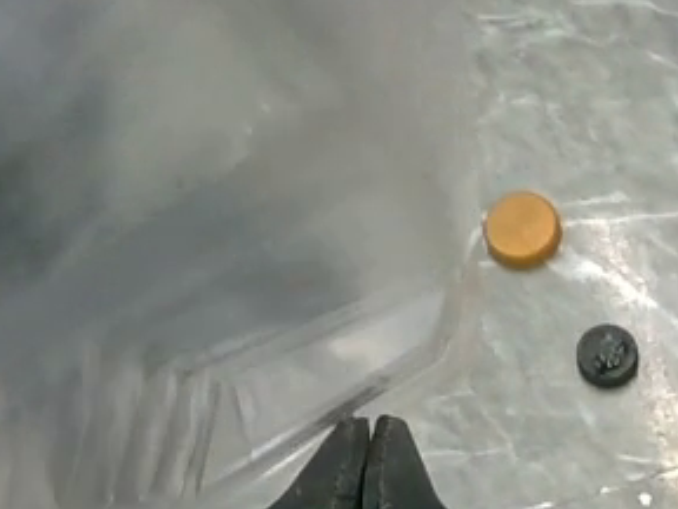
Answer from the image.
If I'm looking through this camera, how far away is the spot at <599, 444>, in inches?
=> 17.2 inches.
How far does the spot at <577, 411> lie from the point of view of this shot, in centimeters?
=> 44.7 centimeters.
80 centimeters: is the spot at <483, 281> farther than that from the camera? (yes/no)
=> No.
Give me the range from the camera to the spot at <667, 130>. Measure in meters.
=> 0.494 meters.
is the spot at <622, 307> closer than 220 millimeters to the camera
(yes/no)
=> No.
